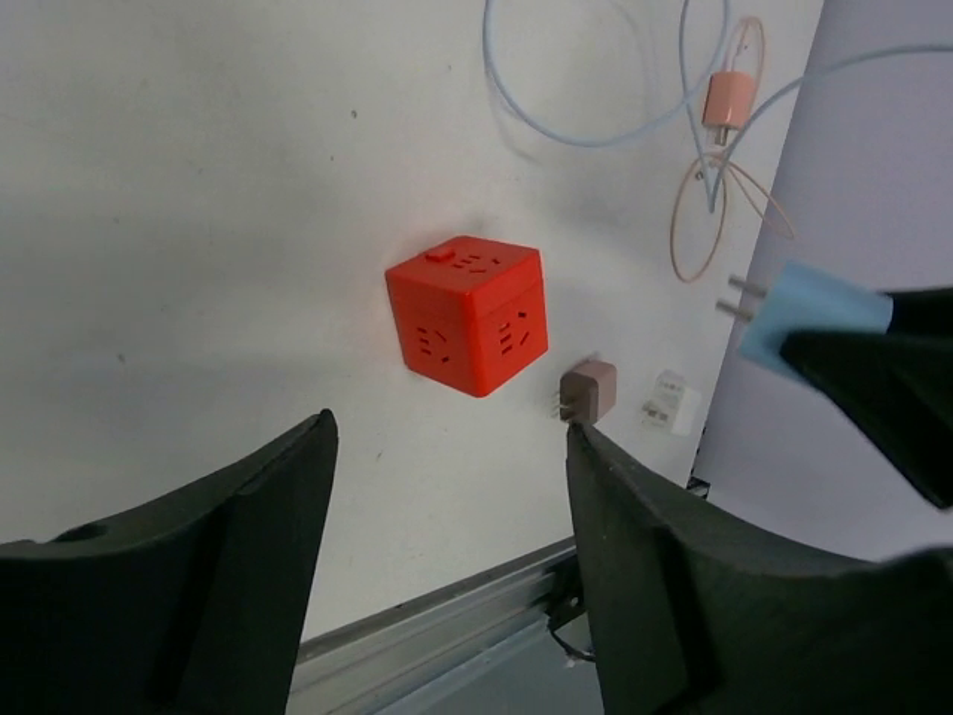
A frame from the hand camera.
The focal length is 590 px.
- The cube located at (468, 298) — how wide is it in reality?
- About 7.9cm, judging by the image.
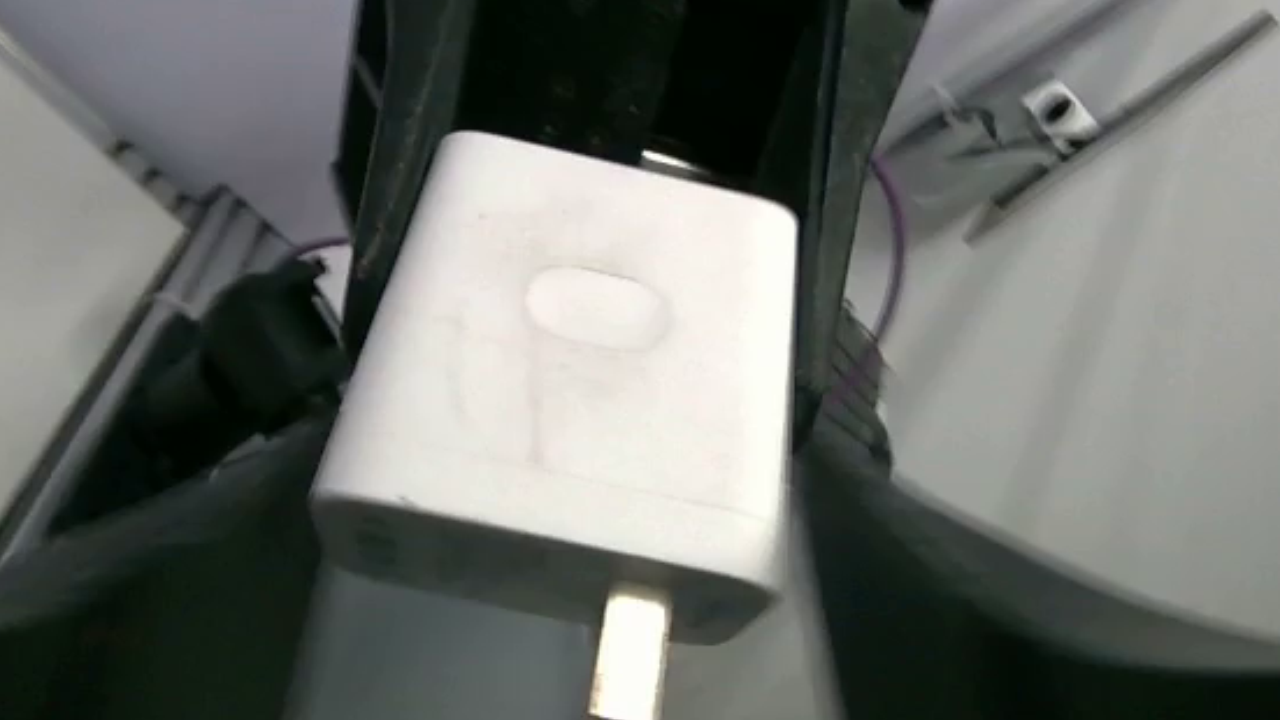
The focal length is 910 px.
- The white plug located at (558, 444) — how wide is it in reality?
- About 5.2cm, judging by the image.
